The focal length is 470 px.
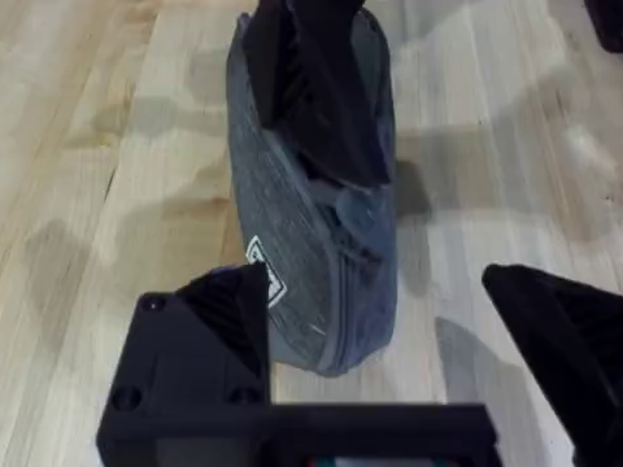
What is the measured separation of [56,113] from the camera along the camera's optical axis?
372mm

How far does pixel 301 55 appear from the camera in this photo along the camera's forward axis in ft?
0.646

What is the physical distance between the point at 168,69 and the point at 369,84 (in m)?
0.215

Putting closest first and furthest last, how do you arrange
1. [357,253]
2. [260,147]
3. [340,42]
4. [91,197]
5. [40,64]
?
[340,42] < [357,253] < [260,147] < [91,197] < [40,64]

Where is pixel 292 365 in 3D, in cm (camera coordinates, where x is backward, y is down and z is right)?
(-27.0, 7.5, -1.1)

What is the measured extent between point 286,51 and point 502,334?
20.3 centimetres

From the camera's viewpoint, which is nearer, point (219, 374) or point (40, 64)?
point (219, 374)

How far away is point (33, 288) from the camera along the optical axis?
0.297 metres

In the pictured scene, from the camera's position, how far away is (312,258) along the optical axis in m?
0.222

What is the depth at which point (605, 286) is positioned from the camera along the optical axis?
0.999ft

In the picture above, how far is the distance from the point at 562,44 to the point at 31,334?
1.499 ft

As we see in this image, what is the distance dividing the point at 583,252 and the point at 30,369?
1.151ft

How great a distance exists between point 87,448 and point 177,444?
0.187 meters

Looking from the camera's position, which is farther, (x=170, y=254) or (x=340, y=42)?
(x=170, y=254)

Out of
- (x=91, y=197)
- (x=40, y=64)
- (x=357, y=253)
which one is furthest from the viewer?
(x=40, y=64)

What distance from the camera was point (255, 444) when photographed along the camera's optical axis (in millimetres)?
103

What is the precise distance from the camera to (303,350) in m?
0.251

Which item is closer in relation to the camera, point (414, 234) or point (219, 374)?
point (219, 374)

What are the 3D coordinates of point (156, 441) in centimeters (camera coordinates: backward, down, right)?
(-10.5, 4.8, -3.6)

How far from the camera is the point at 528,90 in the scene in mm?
385

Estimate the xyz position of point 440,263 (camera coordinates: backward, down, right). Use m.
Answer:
(-0.310, 0.020, 0.082)

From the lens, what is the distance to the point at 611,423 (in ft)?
0.449

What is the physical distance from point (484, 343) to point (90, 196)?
0.281 meters
